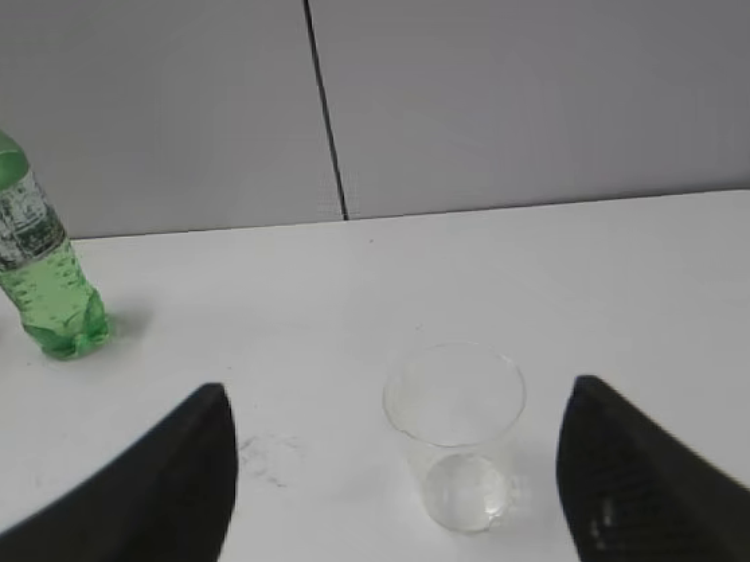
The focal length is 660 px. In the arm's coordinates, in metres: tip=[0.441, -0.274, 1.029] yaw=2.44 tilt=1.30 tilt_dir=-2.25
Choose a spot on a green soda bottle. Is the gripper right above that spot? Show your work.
Green soda bottle: pixel (22, 245)
Spot straight below the gripper: below the image
Offset right in the image ≈ -0.269 m
Offset up in the image ≈ 0.309 m
Image right, in the arm's axes = (cos(yaw), sin(yaw)) = (cos(2.44), sin(2.44)) = (-0.764, 0.645)
Image up, in the arm's axes = (-sin(yaw), cos(yaw)) = (-0.645, -0.764)
Move = offset right * image right + offset up * image up = -0.269 * (-0.764, 0.645) + 0.309 * (-0.645, -0.764) = (0.006, -0.410) m
New position = tip + move = (0.441, -0.274) + (0.006, -0.410) = (0.447, -0.684) m
Distance to move = sqrt(0.006^2 + (-0.410)^2) = 0.410 m
Lined up (within 0.02 m)? 0.410 >= 0.02, so no
